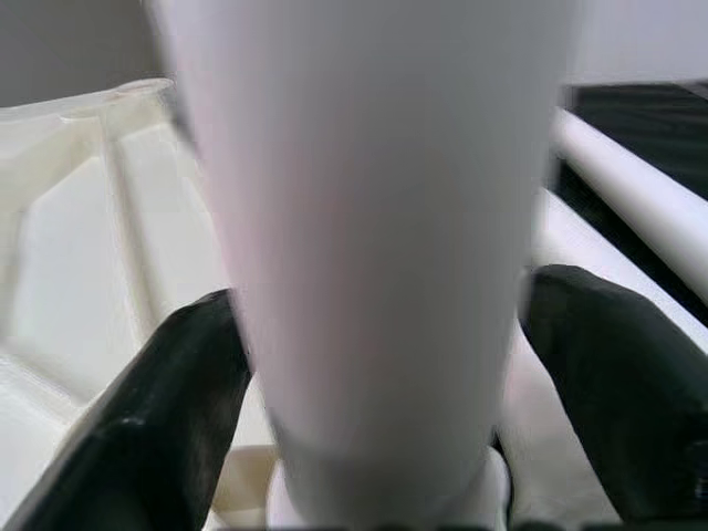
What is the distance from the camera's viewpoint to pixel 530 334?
9.2cm

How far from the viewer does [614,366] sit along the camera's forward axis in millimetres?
67

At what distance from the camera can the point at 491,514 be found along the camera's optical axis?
0.09 m

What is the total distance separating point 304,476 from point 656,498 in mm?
50

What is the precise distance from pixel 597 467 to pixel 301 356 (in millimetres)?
48

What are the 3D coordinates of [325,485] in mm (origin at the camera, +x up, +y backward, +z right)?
(-36, -70, -5)

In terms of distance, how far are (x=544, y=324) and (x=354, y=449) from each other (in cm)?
4.6

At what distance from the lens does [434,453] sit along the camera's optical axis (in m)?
0.06

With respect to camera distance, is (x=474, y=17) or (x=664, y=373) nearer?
(x=474, y=17)

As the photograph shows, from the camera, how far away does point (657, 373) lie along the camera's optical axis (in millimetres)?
60

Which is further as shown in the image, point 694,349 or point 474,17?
point 694,349

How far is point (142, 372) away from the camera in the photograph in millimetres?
62

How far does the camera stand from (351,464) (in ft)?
0.21

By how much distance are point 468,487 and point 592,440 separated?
0.02 metres

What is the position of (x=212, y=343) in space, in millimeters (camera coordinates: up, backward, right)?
(-13, -71, -23)

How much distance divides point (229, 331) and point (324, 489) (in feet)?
0.10

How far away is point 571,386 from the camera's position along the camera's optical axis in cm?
7.5

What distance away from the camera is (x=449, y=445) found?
0.211ft

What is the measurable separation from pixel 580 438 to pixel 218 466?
5.7 centimetres

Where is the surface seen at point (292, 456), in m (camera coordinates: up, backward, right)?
(-0.031, -0.070, -0.010)

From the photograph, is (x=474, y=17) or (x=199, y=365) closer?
(x=474, y=17)
